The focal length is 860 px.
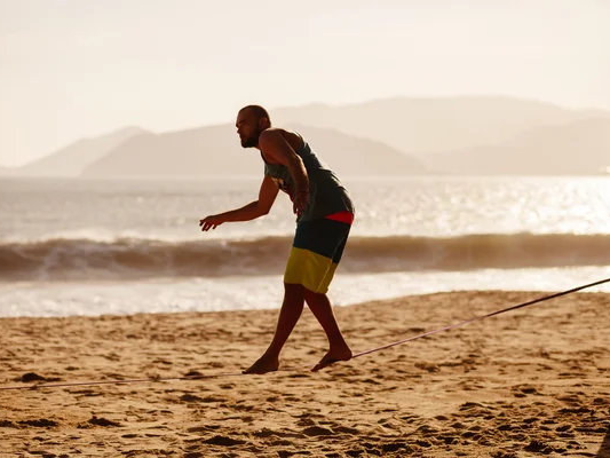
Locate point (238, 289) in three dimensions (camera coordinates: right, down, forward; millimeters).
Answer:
(-1446, 1309, 18835)

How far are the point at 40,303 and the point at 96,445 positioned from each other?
34.8 ft

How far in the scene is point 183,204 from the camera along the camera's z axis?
76.2 metres

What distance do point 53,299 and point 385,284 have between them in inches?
299

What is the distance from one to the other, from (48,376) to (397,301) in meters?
7.76

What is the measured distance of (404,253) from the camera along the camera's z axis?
92.5 feet

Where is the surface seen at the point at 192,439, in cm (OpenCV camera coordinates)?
(-82, 153, 628)

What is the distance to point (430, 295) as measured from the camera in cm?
1611

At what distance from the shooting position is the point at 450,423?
21.4ft

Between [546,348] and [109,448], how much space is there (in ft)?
20.3

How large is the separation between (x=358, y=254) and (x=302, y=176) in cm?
2274

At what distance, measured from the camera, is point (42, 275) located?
73.7ft

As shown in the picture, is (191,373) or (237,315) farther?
(237,315)

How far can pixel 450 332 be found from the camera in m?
11.9

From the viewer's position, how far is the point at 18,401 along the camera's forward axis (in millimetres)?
7462

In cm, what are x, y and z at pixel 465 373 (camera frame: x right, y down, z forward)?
(166, 150, 895)

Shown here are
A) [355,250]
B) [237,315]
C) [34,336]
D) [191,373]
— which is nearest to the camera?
[191,373]

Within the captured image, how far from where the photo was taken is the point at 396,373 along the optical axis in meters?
8.99

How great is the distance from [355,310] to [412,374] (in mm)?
5251

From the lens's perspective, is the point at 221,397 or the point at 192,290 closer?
the point at 221,397

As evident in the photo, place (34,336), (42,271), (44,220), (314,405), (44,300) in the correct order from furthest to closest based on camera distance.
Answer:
(44,220)
(42,271)
(44,300)
(34,336)
(314,405)

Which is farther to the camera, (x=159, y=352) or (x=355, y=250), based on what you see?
(x=355, y=250)

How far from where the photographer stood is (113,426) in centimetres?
669
